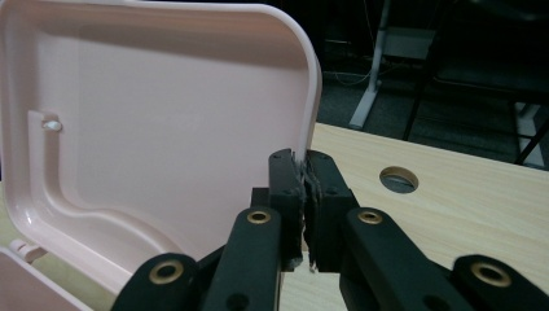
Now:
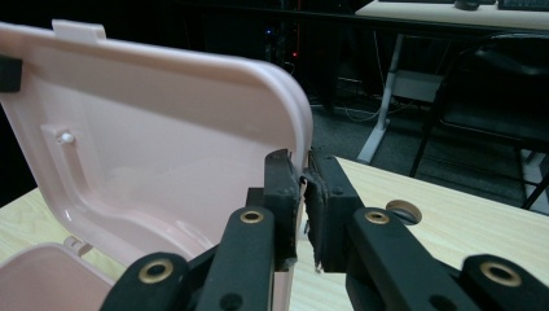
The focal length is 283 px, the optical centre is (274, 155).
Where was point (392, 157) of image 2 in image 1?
[385, 120]
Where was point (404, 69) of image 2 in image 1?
[394, 25]
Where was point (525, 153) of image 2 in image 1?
[519, 106]
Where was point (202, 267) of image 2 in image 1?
on the gripper
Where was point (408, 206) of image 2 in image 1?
[404, 173]
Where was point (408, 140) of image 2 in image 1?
[401, 101]
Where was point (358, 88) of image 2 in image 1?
[347, 50]
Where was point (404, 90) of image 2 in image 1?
[395, 48]
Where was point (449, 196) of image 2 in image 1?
[447, 158]
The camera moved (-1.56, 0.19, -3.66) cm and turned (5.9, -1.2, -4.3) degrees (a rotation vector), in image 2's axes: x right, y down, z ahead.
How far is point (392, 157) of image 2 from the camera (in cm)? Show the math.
Match in image 1: (385, 120)
Lens distortion: small
With the camera's turn undone = (385, 120) rotated by (-5.9, 1.2, 4.3) degrees = (392, 158)
Parallax in y = 158 - 157 = 1 px, too small to triangulate
Depth ~ 153.8 cm
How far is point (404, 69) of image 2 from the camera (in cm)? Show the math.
Match in image 1: (394, 25)
Lens distortion: small
With the camera's turn undone = (394, 25) rotated by (-5.9, 1.2, 4.3) degrees = (404, 67)
Parallax in y = 67 - 69 = -2 px, too small to triangulate
Depth ~ 151.0 cm
